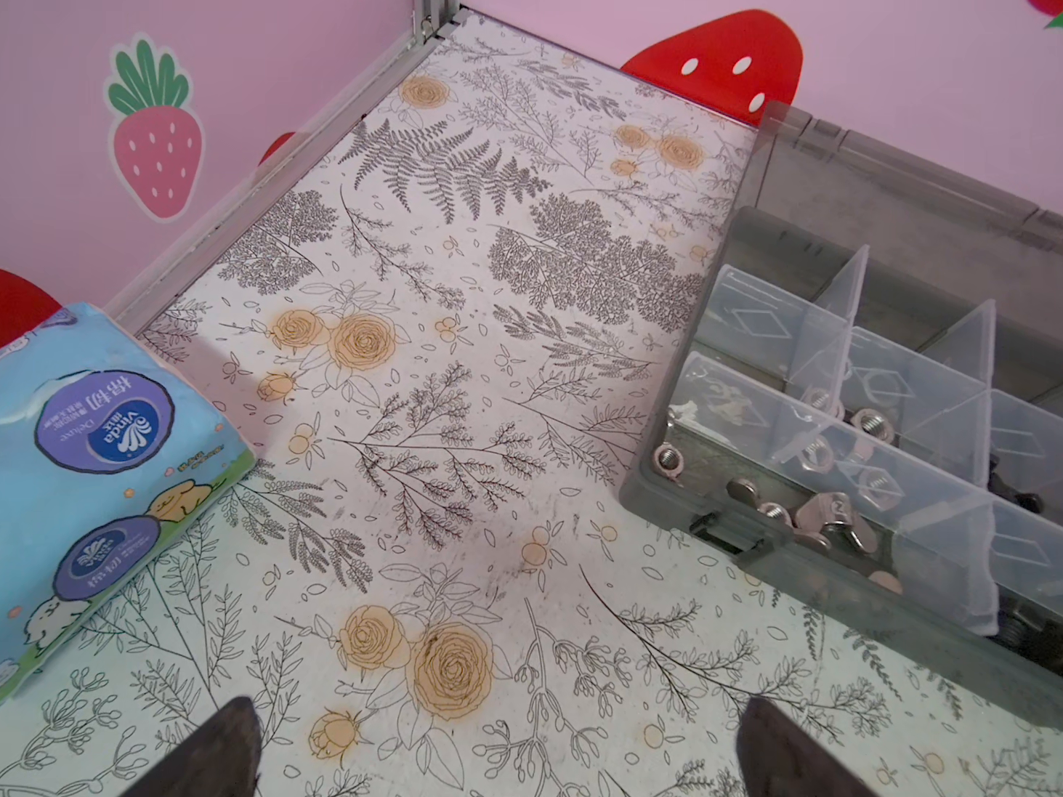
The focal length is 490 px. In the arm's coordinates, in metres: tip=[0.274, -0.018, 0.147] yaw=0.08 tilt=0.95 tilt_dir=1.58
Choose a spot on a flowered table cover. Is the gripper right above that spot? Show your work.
Flowered table cover: at (499, 657)
Going straight down, the gripper lands at: (465, 721)
Gap right in the image ≈ 0.015 m
Gap up in the image ≈ 0.025 m
Image right, in the arm's axes = (cos(yaw), sin(yaw)) = (cos(0.08), sin(0.08)) = (0.997, 0.080)
Image up, in the arm's axes = (-sin(yaw), cos(yaw)) = (-0.080, 0.997)
Move = gap right * image right + gap up * image up = 0.015 * (0.997, 0.080) + 0.025 * (-0.080, 0.997) = (0.013, 0.026) m
Goal = tip + move = (0.274, -0.018) + (0.013, 0.026) = (0.287, 0.008) m
Distance to move = sqrt(0.013^2 + 0.026^2) = 0.029 m
Lined up (within 0.02 m)? 0.029 >= 0.02, so no
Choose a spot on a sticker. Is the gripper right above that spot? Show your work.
Sticker: at (107, 418)
Going straight down, the gripper lands at: (465, 721)
Gap right in the image ≈ -0.150 m
Gap up in the image ≈ 0.101 m
Image right, in the arm's axes = (cos(yaw), sin(yaw)) = (cos(0.08), sin(0.08)) = (0.997, 0.080)
Image up, in the arm's axes = (-sin(yaw), cos(yaw)) = (-0.080, 0.997)
Move = gap right * image right + gap up * image up = -0.150 * (0.997, 0.080) + 0.101 * (-0.080, 0.997) = (-0.158, 0.089) m
Goal = tip + move = (0.274, -0.018) + (-0.158, 0.089) = (0.116, 0.071) m
Distance to move = sqrt((-0.158)^2 + 0.089^2) = 0.181 m
Lined up (within 0.02 m)? 0.181 >= 0.02, so no
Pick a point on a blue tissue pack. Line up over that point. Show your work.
Blue tissue pack: at (24, 488)
Going straight down, the gripper lands at: (465, 721)
Gap right in the image ≈ -0.167 m
Gap up in the image ≈ 0.072 m
Image right, in the arm's axes = (cos(yaw), sin(yaw)) = (cos(0.08), sin(0.08)) = (0.997, 0.080)
Image up, in the arm's axes = (-sin(yaw), cos(yaw)) = (-0.080, 0.997)
Move = gap right * image right + gap up * image up = -0.167 * (0.997, 0.080) + 0.072 * (-0.080, 0.997) = (-0.172, 0.058) m
Goal = tip + move = (0.274, -0.018) + (-0.172, 0.058) = (0.102, 0.040) m
Distance to move = sqrt((-0.172)^2 + 0.058^2) = 0.182 m
Lined up before moving (within 0.02 m)? 0.182 >= 0.02, so no
